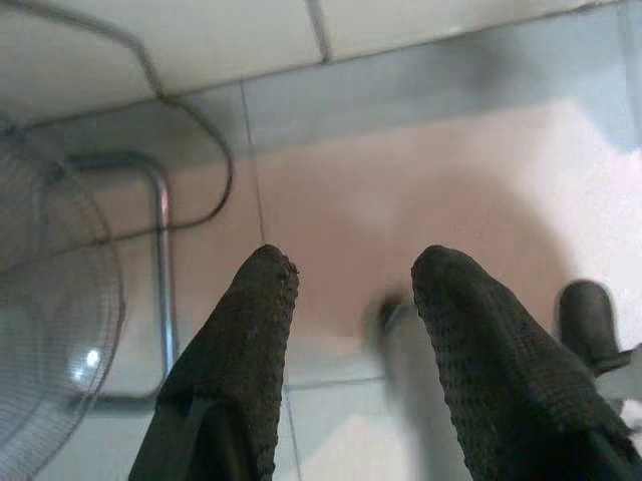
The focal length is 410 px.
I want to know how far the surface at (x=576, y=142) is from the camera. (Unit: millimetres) The surface at (x=576, y=142) has a depth from the camera of 598 mm.
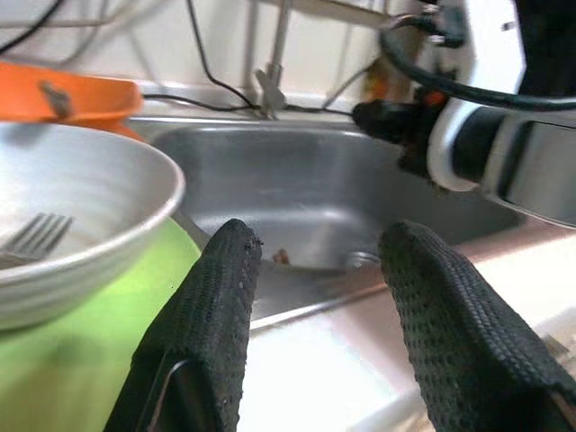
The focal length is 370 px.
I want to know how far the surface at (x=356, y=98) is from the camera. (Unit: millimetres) The surface at (x=356, y=98) has a depth from the camera of 809 mm.
